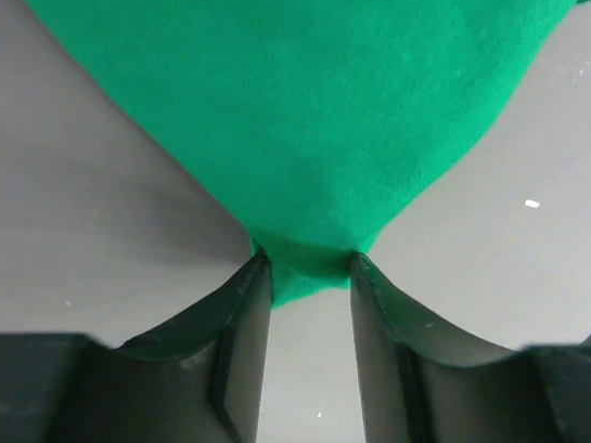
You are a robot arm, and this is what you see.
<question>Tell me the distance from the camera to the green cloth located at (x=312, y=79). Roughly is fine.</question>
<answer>~113 mm</answer>
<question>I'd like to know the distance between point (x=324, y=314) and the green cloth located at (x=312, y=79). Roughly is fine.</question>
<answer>~101 mm</answer>
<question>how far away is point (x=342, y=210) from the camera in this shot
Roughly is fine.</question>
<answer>~136 mm</answer>
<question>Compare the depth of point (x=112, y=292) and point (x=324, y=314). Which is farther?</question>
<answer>Point (x=324, y=314)</answer>
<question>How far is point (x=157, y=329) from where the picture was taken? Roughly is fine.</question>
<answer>~85 mm</answer>
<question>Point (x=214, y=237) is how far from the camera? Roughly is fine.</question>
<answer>~143 mm</answer>
